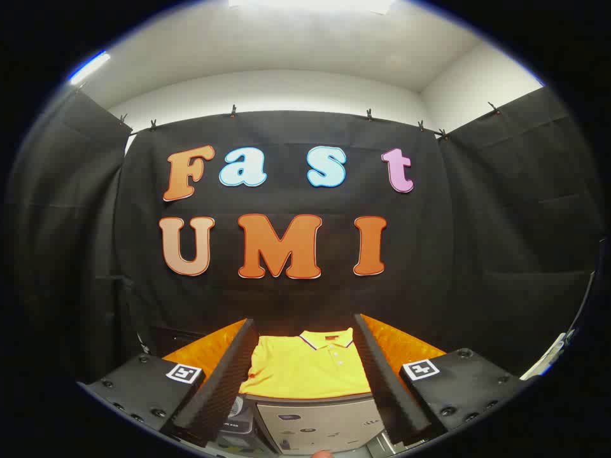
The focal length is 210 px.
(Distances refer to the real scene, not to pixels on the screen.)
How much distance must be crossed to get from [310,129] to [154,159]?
0.99 meters

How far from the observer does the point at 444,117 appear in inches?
49.85

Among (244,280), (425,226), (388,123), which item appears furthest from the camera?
(388,123)

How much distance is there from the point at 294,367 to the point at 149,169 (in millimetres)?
1368

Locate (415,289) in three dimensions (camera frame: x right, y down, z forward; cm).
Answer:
(60.8, 37.5, 99.4)

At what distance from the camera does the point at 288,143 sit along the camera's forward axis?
1071 mm

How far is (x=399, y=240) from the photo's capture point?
1.02 metres

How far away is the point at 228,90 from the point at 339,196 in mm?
1315

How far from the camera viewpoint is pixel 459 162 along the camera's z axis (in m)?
1.08

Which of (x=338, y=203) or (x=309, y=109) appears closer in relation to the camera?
(x=338, y=203)

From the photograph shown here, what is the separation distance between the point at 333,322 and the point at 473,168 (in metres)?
1.39

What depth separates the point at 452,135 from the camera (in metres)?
1.14

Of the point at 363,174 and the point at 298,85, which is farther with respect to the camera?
the point at 298,85

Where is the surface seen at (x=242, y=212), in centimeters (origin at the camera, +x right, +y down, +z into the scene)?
(-30.1, -9.4, 95.8)

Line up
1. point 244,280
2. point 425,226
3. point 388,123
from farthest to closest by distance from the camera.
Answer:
point 388,123 → point 425,226 → point 244,280

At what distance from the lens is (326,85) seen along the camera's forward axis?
4.243 feet

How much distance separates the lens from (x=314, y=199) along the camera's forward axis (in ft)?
3.29

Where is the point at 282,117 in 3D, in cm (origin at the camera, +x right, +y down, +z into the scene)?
(-13.9, -79.9, 111.9)

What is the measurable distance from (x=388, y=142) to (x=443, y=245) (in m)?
0.80

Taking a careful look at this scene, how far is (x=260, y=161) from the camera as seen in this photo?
3.377 feet

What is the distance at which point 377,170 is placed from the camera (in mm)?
1077

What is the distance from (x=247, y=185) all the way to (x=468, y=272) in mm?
1367
